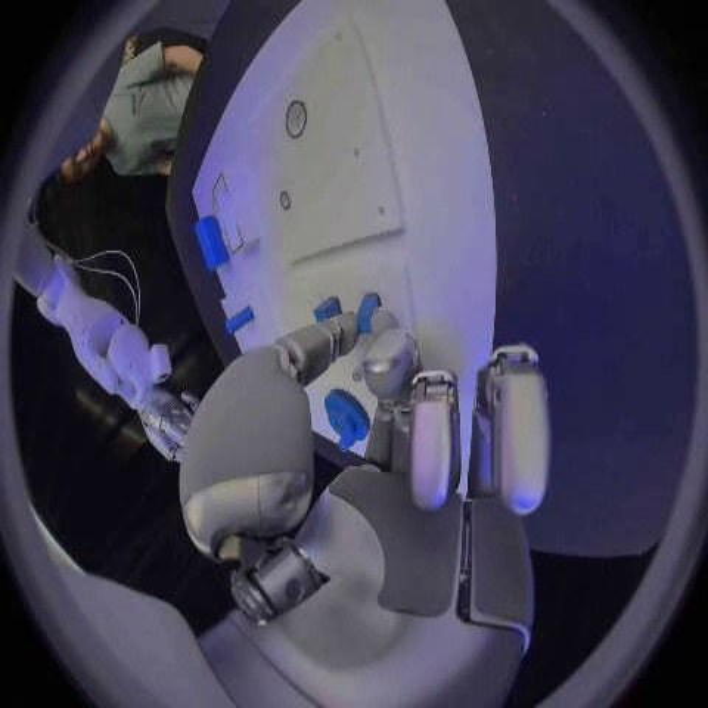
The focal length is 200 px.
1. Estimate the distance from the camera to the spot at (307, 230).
Around 14.0 cm
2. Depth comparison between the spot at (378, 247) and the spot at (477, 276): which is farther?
The spot at (378, 247)
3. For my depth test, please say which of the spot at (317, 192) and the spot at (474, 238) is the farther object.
The spot at (317, 192)
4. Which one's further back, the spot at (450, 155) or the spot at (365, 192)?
The spot at (365, 192)
